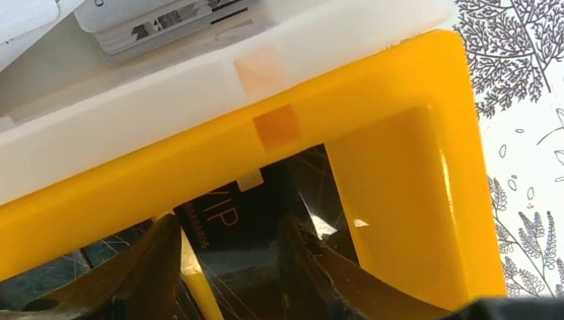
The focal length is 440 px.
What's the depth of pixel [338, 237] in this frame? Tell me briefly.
In this image, the depth of pixel [338, 237] is roughly 16.9 centimetres.
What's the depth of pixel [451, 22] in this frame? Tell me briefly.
In this image, the depth of pixel [451, 22] is roughly 16.4 centimetres.
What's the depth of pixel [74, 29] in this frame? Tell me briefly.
In this image, the depth of pixel [74, 29] is roughly 12.4 centimetres.
